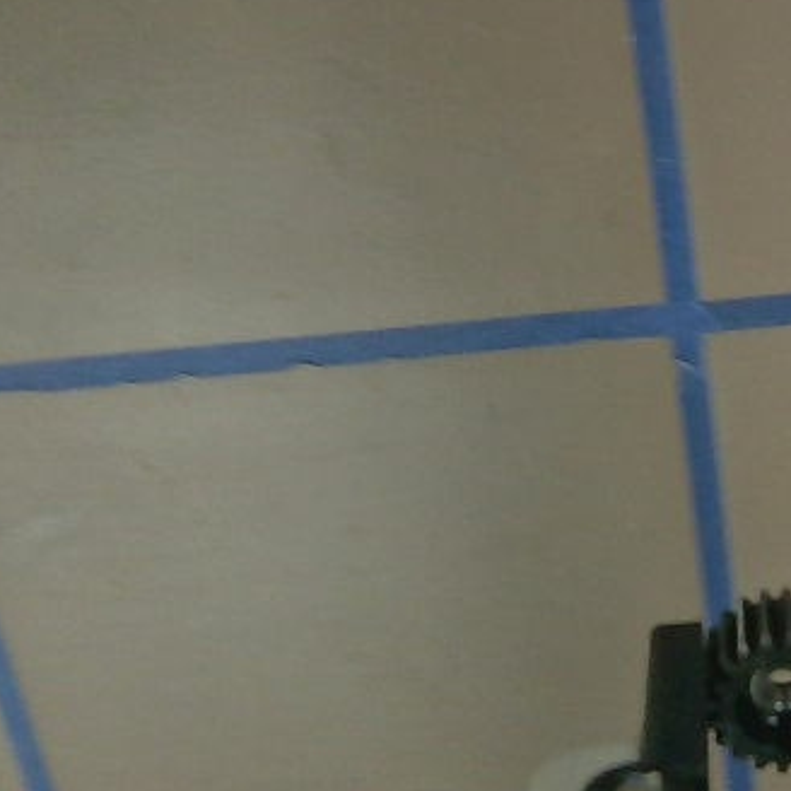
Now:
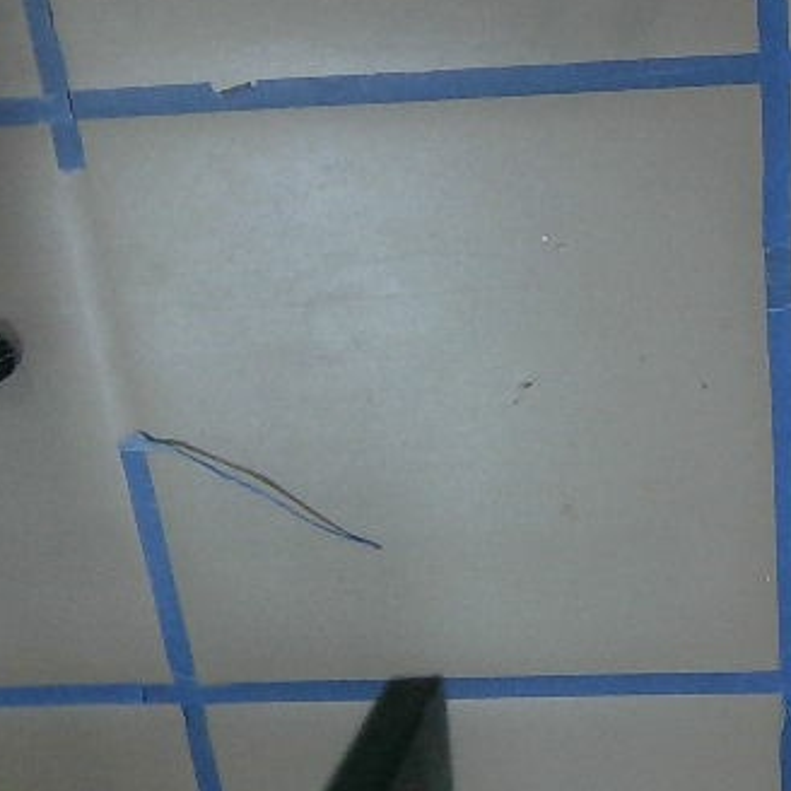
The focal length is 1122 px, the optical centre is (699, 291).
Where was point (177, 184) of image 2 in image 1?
out of view
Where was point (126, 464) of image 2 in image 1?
out of view
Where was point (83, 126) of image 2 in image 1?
out of view
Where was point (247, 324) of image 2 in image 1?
out of view
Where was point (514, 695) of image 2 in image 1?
out of view
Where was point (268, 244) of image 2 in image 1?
out of view
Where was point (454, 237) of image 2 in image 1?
out of view
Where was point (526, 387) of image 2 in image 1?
out of view
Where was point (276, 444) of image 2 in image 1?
out of view
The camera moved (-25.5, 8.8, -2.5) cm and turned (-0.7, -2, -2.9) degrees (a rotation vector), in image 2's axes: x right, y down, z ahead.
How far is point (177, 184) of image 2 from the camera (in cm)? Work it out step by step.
Same point in image 1: out of view, so can't triangulate
Depth ≈ 39.3 cm
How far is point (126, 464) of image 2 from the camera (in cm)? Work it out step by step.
Same point in image 1: out of view, so can't triangulate
Depth ≈ 42.7 cm
